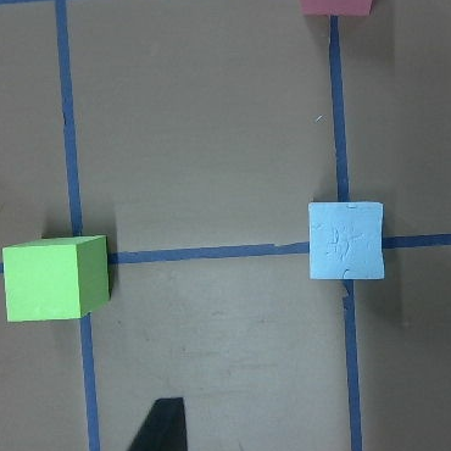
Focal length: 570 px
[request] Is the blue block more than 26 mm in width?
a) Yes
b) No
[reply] a)
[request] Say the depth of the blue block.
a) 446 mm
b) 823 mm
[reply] a)
